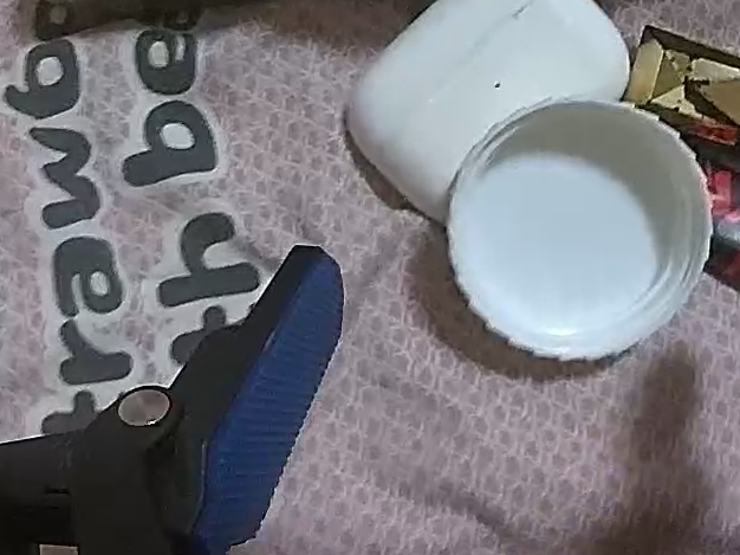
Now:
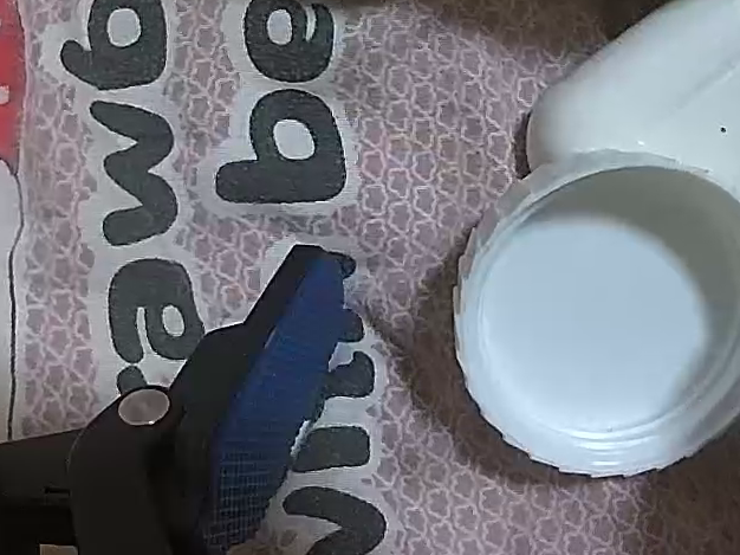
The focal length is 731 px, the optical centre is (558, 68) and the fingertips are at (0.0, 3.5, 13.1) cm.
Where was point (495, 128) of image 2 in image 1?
[327, 109]
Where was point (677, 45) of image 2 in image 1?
[451, 23]
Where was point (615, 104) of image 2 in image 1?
[405, 78]
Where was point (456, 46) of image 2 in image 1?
[293, 52]
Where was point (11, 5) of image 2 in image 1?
out of view
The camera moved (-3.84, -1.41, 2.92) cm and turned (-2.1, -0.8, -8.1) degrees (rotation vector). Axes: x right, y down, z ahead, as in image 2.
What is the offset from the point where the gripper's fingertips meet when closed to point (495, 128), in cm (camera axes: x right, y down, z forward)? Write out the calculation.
Same point in image 1: (327, 109)
Lens distortion: small
With the camera's turn undone = (327, 109) rotated by (2.1, 0.8, 8.1) degrees = (337, 50)
Disparity in x = 337 - 495 = -158 px
Pixels from centre = 337 - 558 = -221 px
Depth = (focal length × move right - pixels from centre × move ahead) / disparity = (731 × (-3.84) - (-221) × 2.92) / (-158) = (-2807.04 - (-645.32)) / (-158) = -2161.72 / (-158) = 13.7 cm
Right of the camera = (x - centre x) × depth / focal length = (495 - 558) × 13.7 / 731 = -1.2 cm
Down from the camera = (y - centre y) × depth / focal length = (128 - 68) × 13.7 / 731 = 1.1 cm
From the fingertips = (right, down, depth) - fingertips = (-1.2, 1.1, 13.7) - (0.0, 3.5, 13.1) = (-1.2, -2.4, 0.6) cm
Between the fingers? no
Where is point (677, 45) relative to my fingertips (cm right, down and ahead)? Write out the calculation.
Same point in image 1: (451, 23)
Lens distortion: small
With the camera's turn undone = (451, 23) rotated by (2.1, 0.8, 8.1) degrees = (470, -18)
Disparity in x = 470 - 677 = -207 px
Pixels from centre = 470 - 558 = -88 px
Depth = (focal length × move right - pixels from centre × move ahead) / disparity = (731 × (-3.84) - (-88) × 2.92) / (-207) = (-2807.04 - (-256.96)) / (-207) = -2550.08 / (-207) = 12.3 cm
Right of the camera = (x - centre x) × depth / focal length = (677 - 558) × 12.3 / 731 = 2.0 cm
Down from the camera = (y - centre y) × depth / focal length = (45 - 68) × 12.3 / 731 = -0.4 cm
From the fingertips = (right, down, depth) - fingertips = (2.0, -0.4, 12.3) - (0.0, 3.5, 13.1) = (2.0, -3.9, -0.8) cm
Between the fingers? no
